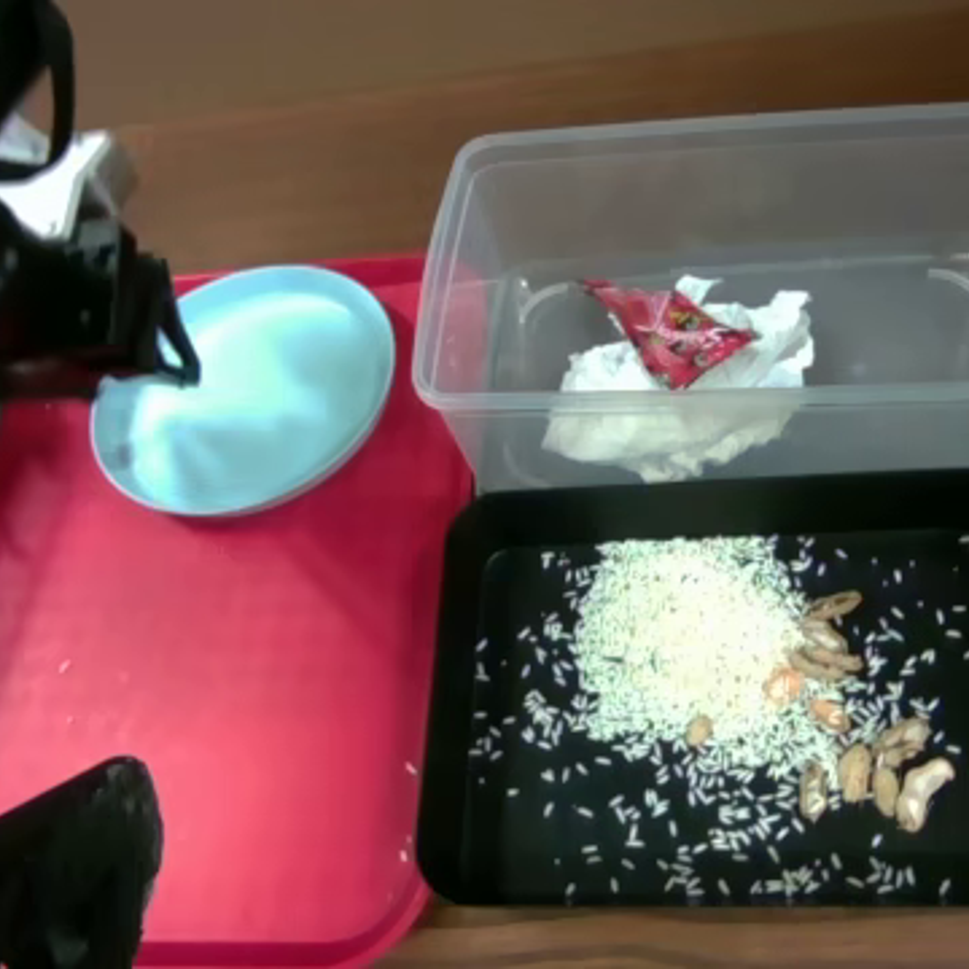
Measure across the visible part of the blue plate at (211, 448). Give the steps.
Actual span ≈ 17.7 cm
Edges: (141, 502), (356, 287)
Apparent span = √((356 - 141)² + (502 - 287)²) = 304 px
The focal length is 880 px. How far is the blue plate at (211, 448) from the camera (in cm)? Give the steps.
Depth = focal length · actual span / apparent span = 880 · 17.7 / 304 = 51.2 cm
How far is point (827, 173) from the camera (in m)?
0.473
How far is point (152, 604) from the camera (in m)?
0.464
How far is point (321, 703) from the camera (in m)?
0.422
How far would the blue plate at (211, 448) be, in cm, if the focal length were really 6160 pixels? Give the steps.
Depth = focal length · actual span / apparent span = 6160 · 17.7 / 304 = 358.7 cm
